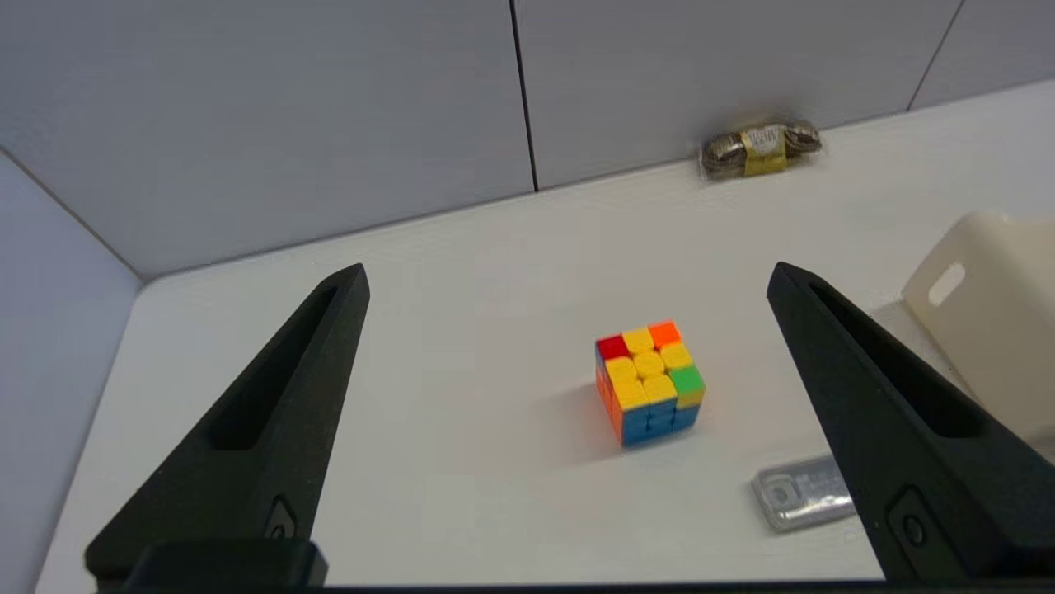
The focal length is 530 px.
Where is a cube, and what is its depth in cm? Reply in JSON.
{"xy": [649, 380], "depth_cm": 33.9}
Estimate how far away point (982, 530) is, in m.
0.064
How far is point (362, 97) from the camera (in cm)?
43.7
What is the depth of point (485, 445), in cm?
38.4
